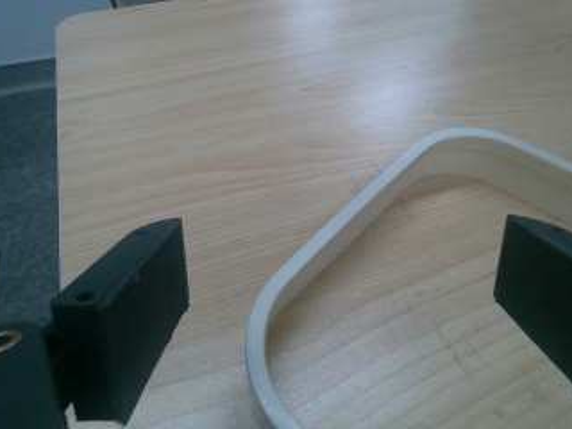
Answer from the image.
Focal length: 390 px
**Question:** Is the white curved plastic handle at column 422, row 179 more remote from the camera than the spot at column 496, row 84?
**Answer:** No.

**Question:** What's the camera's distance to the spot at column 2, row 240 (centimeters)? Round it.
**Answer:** 94 centimeters.

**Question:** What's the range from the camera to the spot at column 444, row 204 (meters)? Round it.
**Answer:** 0.21 meters.

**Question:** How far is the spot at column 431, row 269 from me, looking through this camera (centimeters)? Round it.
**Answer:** 18 centimeters.

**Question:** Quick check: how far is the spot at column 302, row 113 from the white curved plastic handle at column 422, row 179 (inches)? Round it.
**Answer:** 4 inches.

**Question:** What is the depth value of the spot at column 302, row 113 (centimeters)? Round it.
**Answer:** 26 centimeters.

